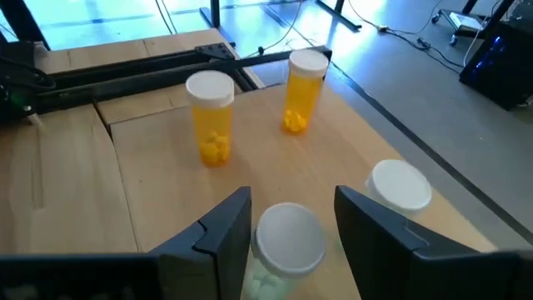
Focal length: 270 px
**Question:** Quick sanity check: is the white-capped pale bottle at (x=286, y=240) closer than 4.4 centimeters to the end effector tips?
**Answer:** Yep

